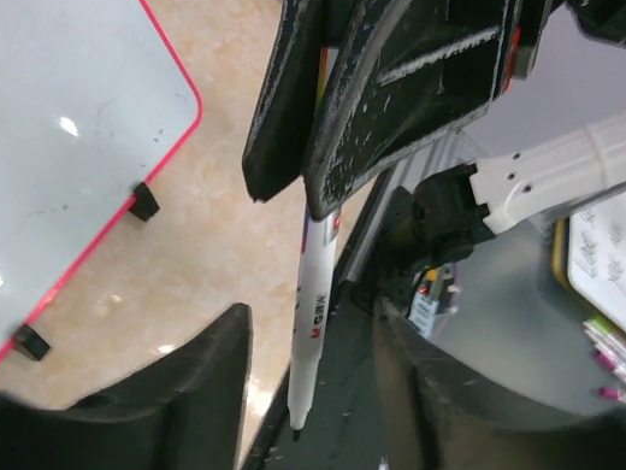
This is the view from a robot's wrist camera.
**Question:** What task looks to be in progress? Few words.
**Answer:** Handling a pen with grippers

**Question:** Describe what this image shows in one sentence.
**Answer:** A black robot gripper holds a white pen tip-down above a table, with a red-edged whiteboard on the left and a white robot arm on the right.

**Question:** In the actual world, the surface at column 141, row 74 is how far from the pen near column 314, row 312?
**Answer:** about 35.7 cm

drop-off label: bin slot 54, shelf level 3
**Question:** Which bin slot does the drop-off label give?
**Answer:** Bin slot 54

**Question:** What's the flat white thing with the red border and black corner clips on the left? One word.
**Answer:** Whiteboard

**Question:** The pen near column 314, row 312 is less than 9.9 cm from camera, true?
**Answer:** nope

